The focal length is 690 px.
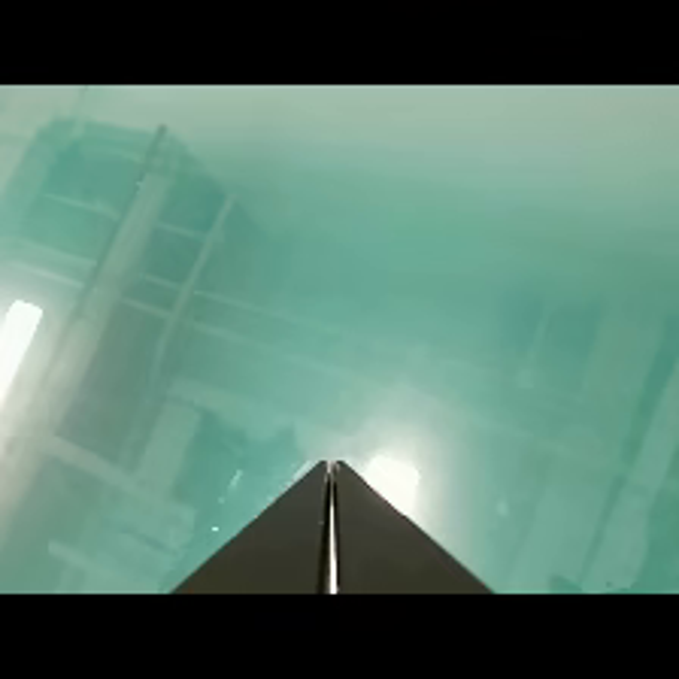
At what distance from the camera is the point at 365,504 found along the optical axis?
0.14m

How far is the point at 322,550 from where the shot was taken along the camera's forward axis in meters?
0.13

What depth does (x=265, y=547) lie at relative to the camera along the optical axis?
0.12 metres

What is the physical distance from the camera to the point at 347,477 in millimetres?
158

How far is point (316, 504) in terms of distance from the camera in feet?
0.46

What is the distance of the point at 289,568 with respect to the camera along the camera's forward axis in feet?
0.37

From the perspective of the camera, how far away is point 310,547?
120mm
